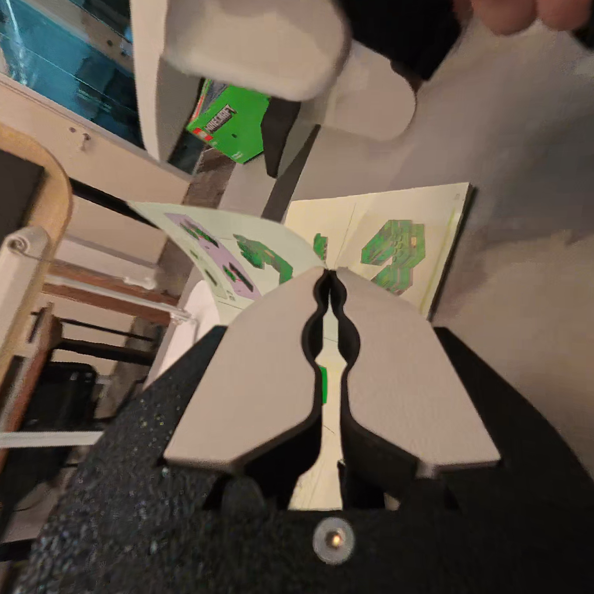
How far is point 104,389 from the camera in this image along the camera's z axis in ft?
12.300

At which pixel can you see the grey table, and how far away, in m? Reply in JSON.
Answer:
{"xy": [592, 443], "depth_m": 0.106}

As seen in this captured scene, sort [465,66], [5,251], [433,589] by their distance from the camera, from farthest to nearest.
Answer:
[5,251] → [465,66] → [433,589]

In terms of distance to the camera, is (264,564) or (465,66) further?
(465,66)

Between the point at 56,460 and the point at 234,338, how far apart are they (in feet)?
7.806

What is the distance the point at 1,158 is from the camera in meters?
0.272

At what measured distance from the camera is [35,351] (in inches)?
55.93

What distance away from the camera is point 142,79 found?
0.338 feet

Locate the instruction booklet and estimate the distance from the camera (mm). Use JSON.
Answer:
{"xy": [392, 239], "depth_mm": 206}

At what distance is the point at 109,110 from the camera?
10.852 ft

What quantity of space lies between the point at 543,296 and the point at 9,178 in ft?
1.127

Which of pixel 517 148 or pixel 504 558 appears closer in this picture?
pixel 504 558

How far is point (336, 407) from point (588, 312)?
5.10 inches

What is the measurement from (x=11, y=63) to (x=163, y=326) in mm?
2367

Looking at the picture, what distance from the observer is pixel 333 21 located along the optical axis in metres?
0.080

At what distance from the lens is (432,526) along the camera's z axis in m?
0.049

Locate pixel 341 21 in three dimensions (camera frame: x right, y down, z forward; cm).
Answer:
(1.1, -6.3, 8.0)

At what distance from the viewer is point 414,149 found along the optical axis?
0.217 metres

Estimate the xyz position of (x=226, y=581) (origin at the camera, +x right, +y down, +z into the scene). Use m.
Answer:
(-0.009, 0.037, 0.047)

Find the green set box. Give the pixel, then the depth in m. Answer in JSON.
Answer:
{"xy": [228, 125], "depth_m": 0.392}
